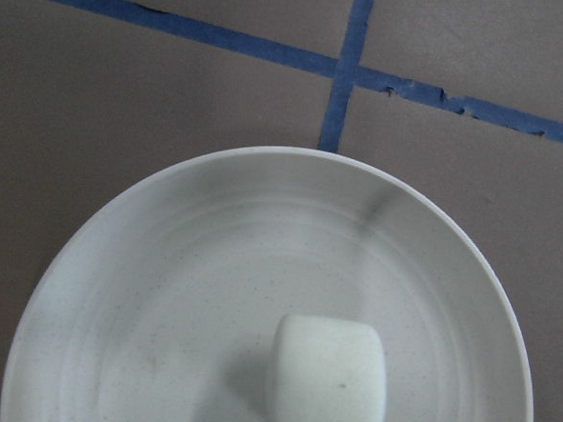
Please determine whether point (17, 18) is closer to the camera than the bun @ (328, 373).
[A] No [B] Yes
[A] No
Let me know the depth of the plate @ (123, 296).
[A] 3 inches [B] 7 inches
[B] 7 inches
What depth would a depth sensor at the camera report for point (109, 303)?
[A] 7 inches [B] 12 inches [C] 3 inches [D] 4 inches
[A] 7 inches
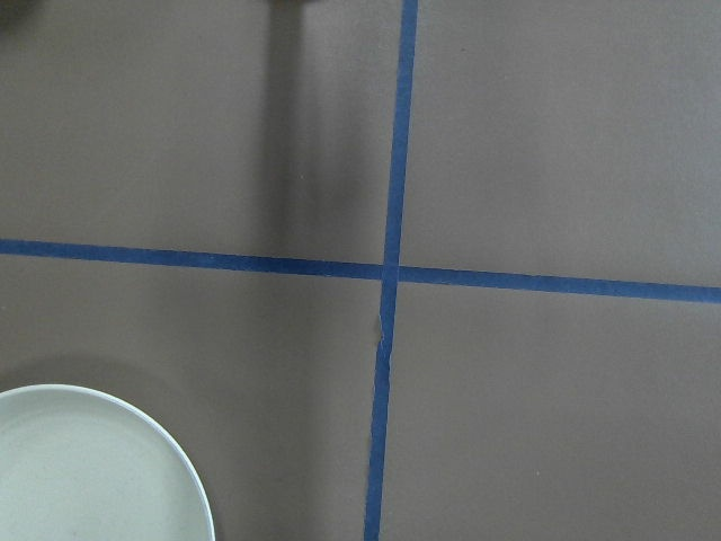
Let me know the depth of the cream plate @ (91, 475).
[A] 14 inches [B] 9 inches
[A] 14 inches
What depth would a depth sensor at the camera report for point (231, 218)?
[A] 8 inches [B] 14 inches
[B] 14 inches
